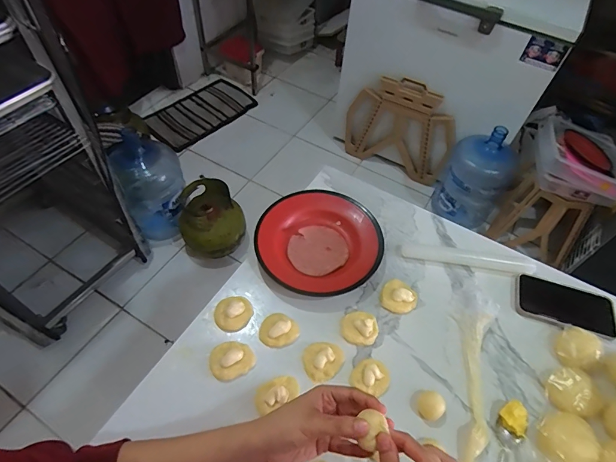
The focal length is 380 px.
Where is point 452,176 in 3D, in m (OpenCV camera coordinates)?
(0.615, -0.230, 1.587)

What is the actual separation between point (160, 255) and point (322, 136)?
1108 mm

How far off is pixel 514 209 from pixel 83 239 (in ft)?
5.924

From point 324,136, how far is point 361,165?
29.8 centimetres

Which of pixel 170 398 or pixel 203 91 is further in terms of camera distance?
pixel 203 91

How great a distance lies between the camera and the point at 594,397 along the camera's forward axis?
52.3cm

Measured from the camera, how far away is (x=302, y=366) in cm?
54.7

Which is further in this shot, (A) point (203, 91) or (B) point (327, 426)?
(A) point (203, 91)

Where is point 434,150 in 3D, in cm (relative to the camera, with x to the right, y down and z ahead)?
(60.1, -38.1, 177.1)

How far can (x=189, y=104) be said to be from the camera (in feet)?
7.120

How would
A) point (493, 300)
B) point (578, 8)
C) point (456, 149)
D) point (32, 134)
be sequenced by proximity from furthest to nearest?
point (456, 149)
point (578, 8)
point (32, 134)
point (493, 300)

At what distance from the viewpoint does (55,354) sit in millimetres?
1337

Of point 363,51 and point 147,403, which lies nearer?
point 147,403

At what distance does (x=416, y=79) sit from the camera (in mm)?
1601

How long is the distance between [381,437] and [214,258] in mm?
1302

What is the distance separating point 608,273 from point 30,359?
229.7cm

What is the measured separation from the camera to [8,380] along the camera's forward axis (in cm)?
128.8

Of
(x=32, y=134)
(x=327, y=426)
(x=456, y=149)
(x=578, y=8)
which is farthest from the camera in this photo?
(x=456, y=149)

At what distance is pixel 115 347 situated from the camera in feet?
4.421

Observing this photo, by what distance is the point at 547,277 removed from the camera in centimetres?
62.8

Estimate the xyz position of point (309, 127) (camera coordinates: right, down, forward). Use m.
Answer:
(0.009, -0.601, 2.194)

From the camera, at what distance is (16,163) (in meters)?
0.932

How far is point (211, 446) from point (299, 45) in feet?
8.605
